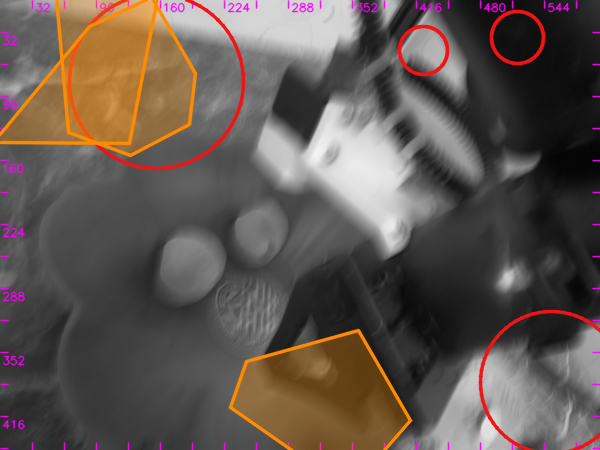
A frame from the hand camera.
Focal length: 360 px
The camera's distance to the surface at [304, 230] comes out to 32.7 cm.
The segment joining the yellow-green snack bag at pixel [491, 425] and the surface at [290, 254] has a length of 22.9 cm.
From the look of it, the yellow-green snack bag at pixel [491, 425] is 29.6 cm from the camera.
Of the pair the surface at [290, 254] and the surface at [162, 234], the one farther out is the surface at [290, 254].
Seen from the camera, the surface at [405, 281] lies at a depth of 13.9 cm.
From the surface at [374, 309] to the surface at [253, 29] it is 48.1 cm.
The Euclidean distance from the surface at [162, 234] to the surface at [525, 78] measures 24.1 cm.
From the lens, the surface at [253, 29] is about 51.4 cm away.
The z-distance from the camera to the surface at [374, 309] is 12.7 cm.
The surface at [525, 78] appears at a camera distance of 8.8 cm.
